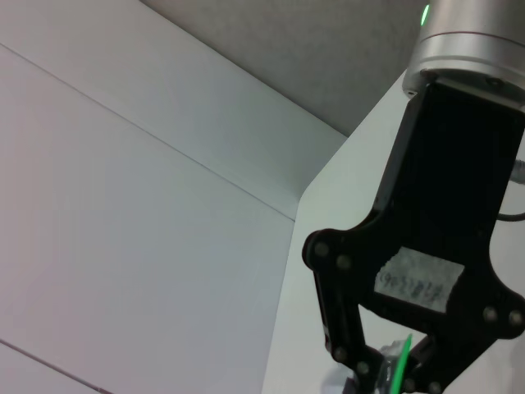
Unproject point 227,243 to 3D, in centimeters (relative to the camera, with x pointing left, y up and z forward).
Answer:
(4.4, -6.6, 74.7)

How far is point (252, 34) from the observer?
961mm

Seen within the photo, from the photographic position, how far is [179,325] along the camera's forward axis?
2.059 feet

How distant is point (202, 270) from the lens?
0.69 meters

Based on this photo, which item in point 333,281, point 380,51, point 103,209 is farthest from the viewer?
point 380,51

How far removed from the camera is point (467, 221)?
0.16 meters

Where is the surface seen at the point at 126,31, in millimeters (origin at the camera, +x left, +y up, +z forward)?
(228, 294, 884)

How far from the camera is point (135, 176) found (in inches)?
28.51

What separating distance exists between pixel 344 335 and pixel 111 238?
1.739 feet

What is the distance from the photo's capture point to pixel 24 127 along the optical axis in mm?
670

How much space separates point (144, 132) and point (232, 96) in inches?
9.31

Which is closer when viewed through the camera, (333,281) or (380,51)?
(333,281)

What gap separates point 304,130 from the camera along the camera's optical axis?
3.351 feet

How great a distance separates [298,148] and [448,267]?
0.84 metres

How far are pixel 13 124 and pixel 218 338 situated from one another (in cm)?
38.8

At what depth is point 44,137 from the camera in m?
0.68

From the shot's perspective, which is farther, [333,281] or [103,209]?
[103,209]

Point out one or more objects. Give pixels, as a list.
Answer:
- strip [401,362]
